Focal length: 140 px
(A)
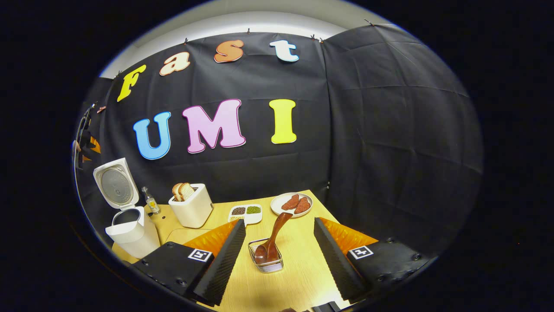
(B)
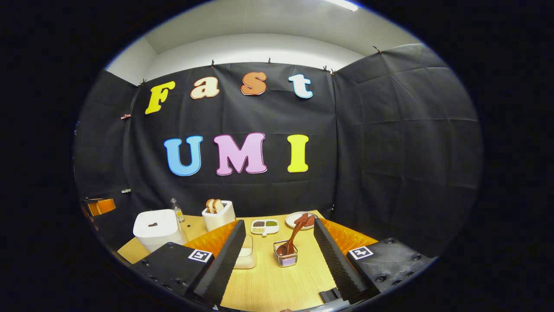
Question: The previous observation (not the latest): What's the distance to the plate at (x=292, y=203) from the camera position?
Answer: Approx. 627 mm.

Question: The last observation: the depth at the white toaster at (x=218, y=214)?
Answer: Approx. 595 mm.

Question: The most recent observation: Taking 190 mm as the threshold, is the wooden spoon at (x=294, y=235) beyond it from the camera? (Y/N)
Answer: Y.

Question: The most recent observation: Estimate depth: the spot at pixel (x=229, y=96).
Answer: Approx. 882 mm.

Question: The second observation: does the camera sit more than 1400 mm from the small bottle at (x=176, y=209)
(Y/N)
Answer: N.

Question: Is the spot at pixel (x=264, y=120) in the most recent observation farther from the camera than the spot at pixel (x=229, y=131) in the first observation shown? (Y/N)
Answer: Y.

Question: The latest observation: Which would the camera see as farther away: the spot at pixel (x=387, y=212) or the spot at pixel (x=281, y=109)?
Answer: The spot at pixel (x=281, y=109).

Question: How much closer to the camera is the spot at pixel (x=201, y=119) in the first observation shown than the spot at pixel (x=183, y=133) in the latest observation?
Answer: 131 mm.

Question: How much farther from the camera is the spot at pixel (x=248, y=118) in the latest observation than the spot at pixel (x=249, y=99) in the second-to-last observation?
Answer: 206 mm.

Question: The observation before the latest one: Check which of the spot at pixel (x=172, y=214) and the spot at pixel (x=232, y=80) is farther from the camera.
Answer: The spot at pixel (x=232, y=80).

